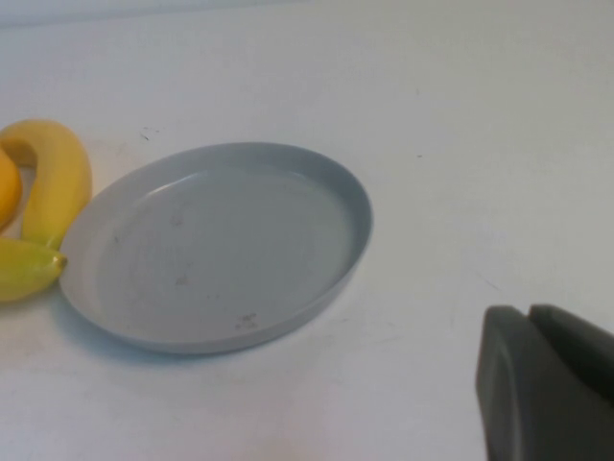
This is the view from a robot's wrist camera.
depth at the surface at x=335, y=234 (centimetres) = 36.0
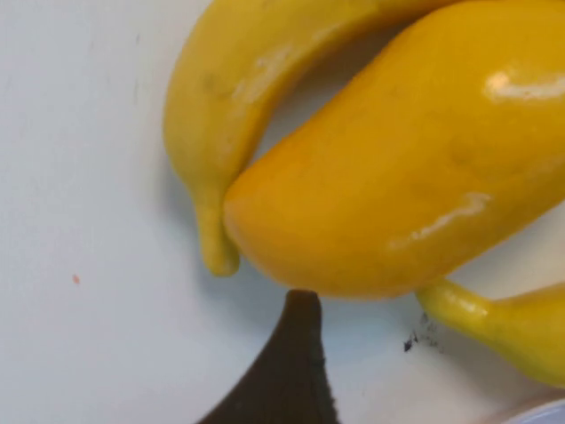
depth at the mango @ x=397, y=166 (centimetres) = 13.3
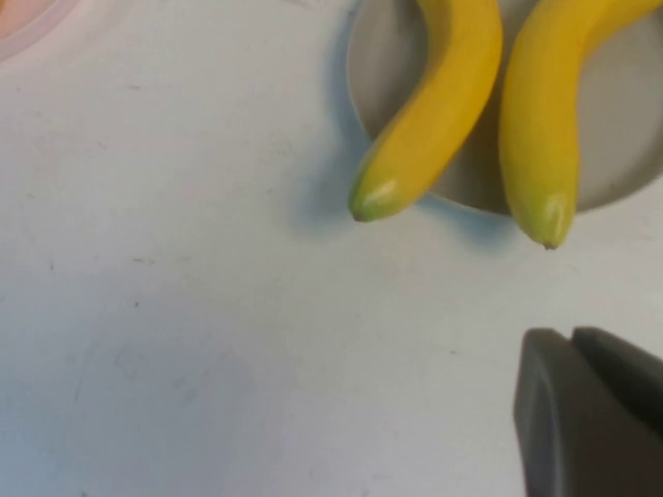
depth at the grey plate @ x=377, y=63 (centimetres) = 36.7
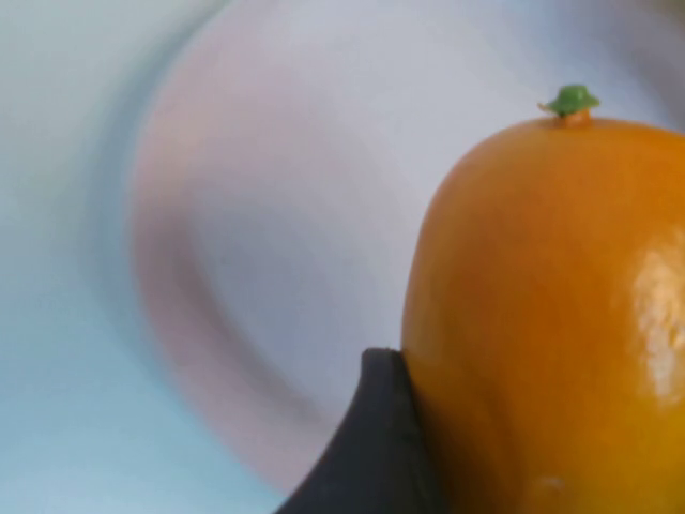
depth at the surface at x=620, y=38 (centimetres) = 17.6
